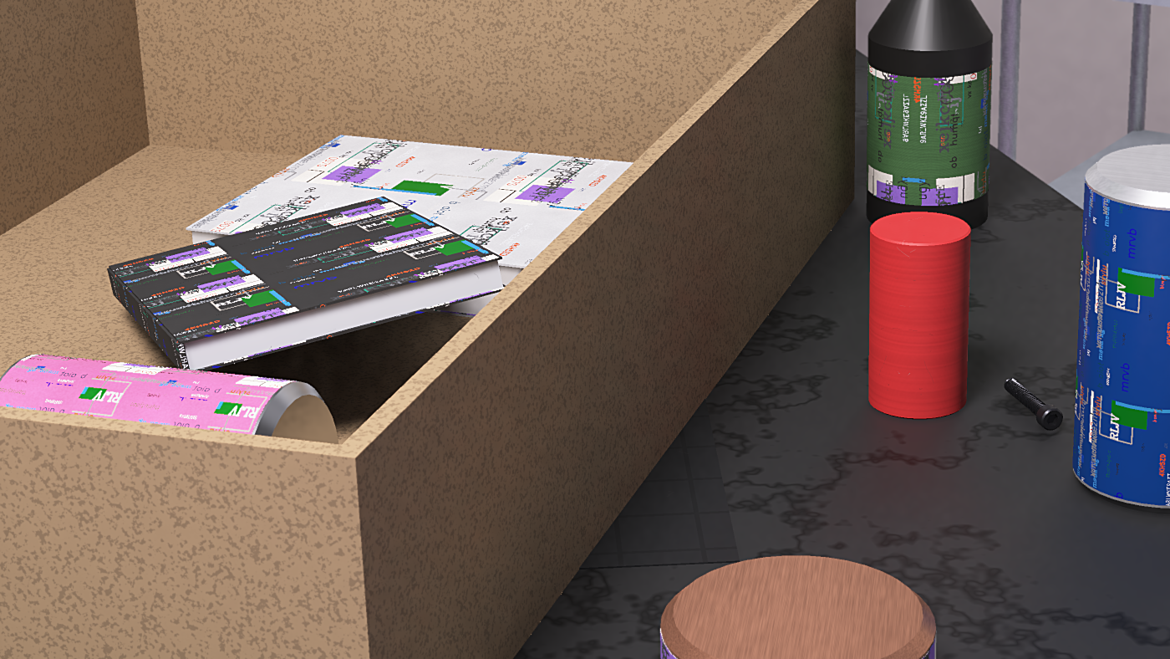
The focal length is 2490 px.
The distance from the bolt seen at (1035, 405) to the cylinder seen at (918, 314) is 6 centimeters.
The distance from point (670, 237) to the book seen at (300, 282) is 15 centimeters.
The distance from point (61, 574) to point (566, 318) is 20 centimeters.
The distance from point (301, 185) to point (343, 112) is 13 centimeters.
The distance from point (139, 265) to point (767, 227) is 28 centimeters.
